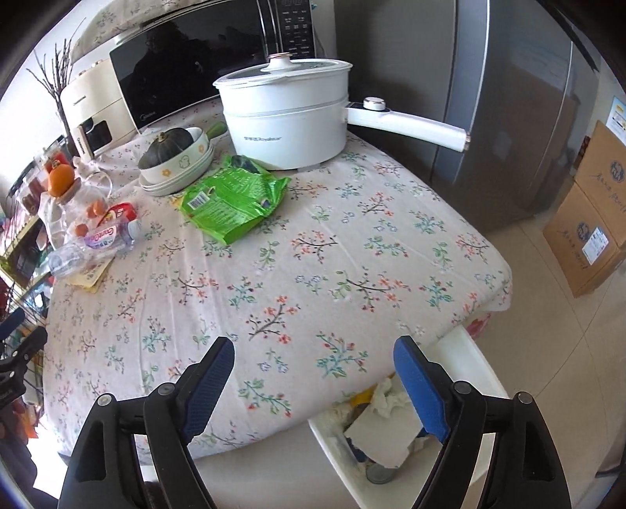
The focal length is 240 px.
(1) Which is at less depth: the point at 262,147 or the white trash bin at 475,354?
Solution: the white trash bin at 475,354
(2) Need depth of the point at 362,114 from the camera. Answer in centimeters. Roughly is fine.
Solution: ~32 centimeters
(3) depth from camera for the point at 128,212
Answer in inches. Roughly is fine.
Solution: ~14 inches
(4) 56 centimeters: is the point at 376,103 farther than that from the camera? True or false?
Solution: false
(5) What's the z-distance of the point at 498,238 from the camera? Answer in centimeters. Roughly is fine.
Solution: ~66 centimeters
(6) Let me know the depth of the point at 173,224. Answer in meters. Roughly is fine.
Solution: ~0.35 meters
